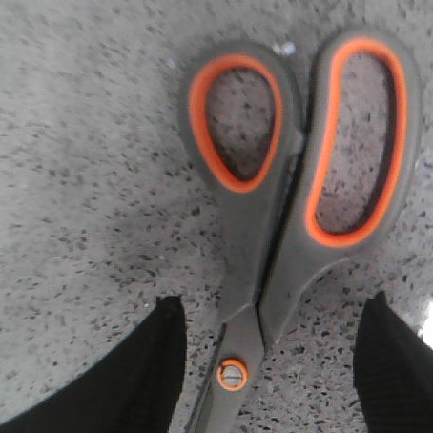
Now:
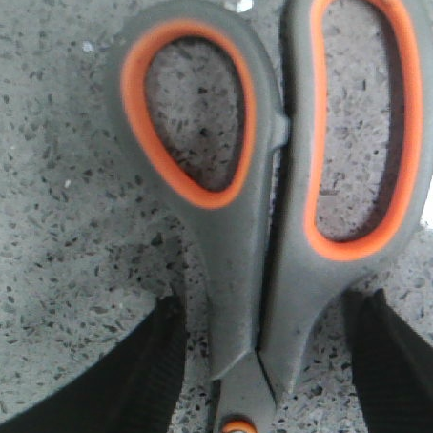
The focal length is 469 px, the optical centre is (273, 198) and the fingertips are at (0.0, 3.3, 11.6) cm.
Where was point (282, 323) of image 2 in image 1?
[278, 287]
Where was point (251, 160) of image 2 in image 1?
[272, 160]
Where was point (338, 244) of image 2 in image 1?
[329, 234]
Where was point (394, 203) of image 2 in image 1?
[376, 209]
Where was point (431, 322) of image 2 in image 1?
[398, 310]
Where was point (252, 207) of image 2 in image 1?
[268, 195]
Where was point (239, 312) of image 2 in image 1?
[247, 273]
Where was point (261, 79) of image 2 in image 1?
[289, 103]
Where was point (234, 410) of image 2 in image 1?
[232, 350]
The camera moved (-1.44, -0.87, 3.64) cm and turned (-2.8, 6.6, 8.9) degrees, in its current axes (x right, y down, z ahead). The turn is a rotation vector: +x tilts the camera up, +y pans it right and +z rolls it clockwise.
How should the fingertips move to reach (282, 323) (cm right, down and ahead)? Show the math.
Same point in image 1: (278, 287)
Lens distortion: small
Corrected for the turn = (278, 287) rotated by (2.8, -6.6, -8.9) degrees = (236, 266)
Disparity in y = 266 - 323 = -57 px
Pixels from centre = 266 - 198 = 68 px
Depth = (focal length * move down - pixels from centre * move ahead) / disparity = (469 * (-0.87) - 68 * 3.64) / (-57) = (-408.03 - 247.52) / (-57) = -655.55 / (-57) = 11.5 cm
Right of the camera = (x - centre x) * depth / focal length = (282 - 273) * 11.5 / 469 = 0.2 cm
Down from the camera = (y - centre y) * depth / focal length = (323 - 198) * 11.5 / 469 = 3.1 cm
From the fingertips = (right, down, depth) - fingertips = (0.2, 3.1, 11.5) - (0.0, 3.3, 11.6) = (0.2, -0.2, -0.1) cm
Between the fingers? yes
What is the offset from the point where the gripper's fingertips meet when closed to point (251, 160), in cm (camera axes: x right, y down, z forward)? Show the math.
Same point in image 1: (272, 160)
Lens distortion: small
Corrected for the turn = (272, 160) rotated by (2.8, -6.6, -8.9) degrees = (210, 141)
Disparity in x = 210 - 251 = -41 px
Pixels from centre = 210 - 273 = -63 px
Depth = (focal length * move right - pixels from centre * move ahead) / disparity = (469 * (-1.44) - (-63) * 3.64) / (-41) = (-675.36 - (-229.32)) / (-41) = -446.04 / (-41) = 10.9 cm
Right of the camera = (x - centre x) * depth / focal length = (251 - 273) * 10.9 / 469 = -0.5 cm
Down from the camera = (y - centre y) * depth / focal length = (160 - 198) * 10.9 / 469 = -0.9 cm
From the fingertips = (right, down, depth) - fingertips = (-0.5, -0.9, 10.9) - (0.0, 3.3, 11.6) = (-0.5, -4.2, -0.7) cm
Between the fingers? no
